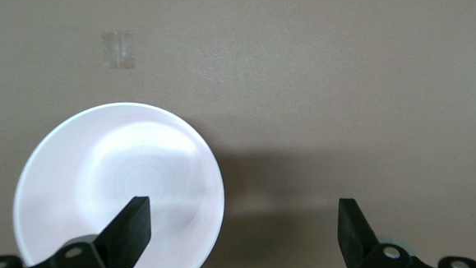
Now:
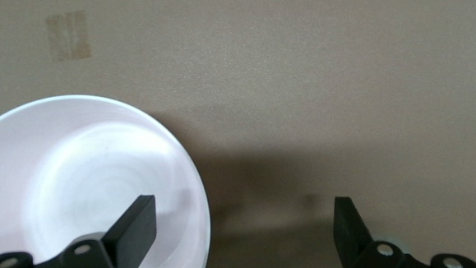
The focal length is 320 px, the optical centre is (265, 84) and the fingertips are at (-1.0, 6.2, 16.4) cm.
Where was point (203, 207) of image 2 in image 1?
[217, 192]
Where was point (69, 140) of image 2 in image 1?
[113, 133]
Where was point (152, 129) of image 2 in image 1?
[180, 129]
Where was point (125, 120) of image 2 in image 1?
[159, 121]
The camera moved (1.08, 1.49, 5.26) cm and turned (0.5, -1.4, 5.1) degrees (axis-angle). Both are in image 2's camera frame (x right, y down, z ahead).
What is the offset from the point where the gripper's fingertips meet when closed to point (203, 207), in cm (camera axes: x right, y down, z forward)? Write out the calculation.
In image 1: (217, 192)
Lens distortion: small
Without the rotation = (217, 192) rotated by (-0.5, 1.4, -5.1) degrees = (235, 198)
Shift in x = 235 - 203 = 32 px
Pixels from centre = 235 - 265 = -30 px
Depth = (focal length × move right - pixels from centre × move ahead) / shift = (320 × 1.08 - (-30) × 5.26) / 32 = (345.6 - (-157.8)) / 32 = 503.4 / 32 = 15.7 cm
Right of the camera = (x - centre x) × depth / focal length = (203 - 265) × 15.7 / 320 = -3.0 cm
Down from the camera = (y - centre y) × depth / focal length = (207 - 84) × 15.7 / 320 = 6.0 cm
Offset = (right, down, depth) - fingertips = (-3.0, 6.0, 15.7) - (-1.0, 6.2, 16.4) = (-2.0, -0.2, -0.7) cm
Between the fingers? maybe
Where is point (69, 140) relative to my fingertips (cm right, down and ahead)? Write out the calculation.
In image 1: (113, 133)
Lens distortion: small
Without the rotation = (113, 133) rotated by (-0.5, 1.4, -5.1) degrees = (127, 148)
Shift in x = 127 - 69 = 58 px
Pixels from centre = 127 - 265 = -138 px
Depth = (focal length × move right - pixels from centre × move ahead) / shift = (320 × 1.08 - (-138) × 5.26) / 58 = (345.6 - (-725.88)) / 58 = 1071.48 / 58 = 18.5 cm
Right of the camera ≈ -11.5 cm
Down from the camera ≈ 3.3 cm
Offset = (right, down, depth) - fingertips = (-11.5, 3.3, 18.5) - (-1.0, 6.2, 16.4) = (-10.5, -2.9, 2.1) cm
Between the fingers? no
